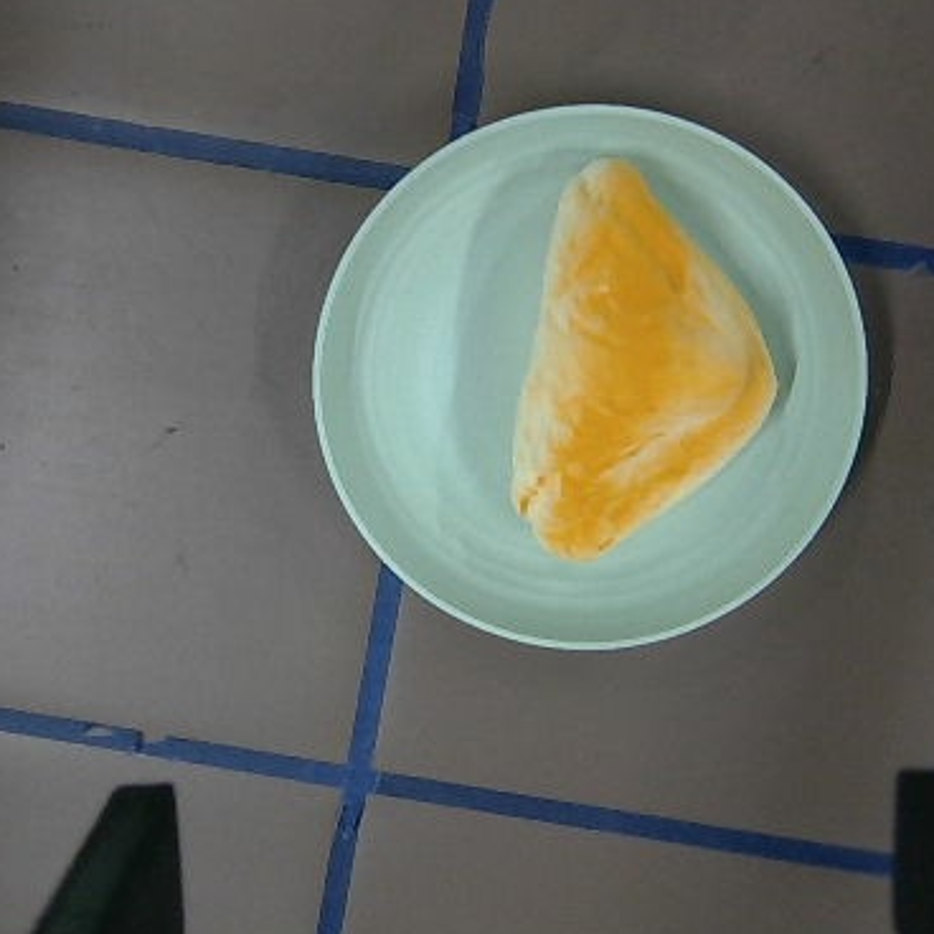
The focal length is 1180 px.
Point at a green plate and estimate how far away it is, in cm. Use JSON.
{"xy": [427, 323], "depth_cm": 44.3}
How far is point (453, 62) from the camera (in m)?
0.437
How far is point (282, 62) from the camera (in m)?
0.439
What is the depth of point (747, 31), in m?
0.432
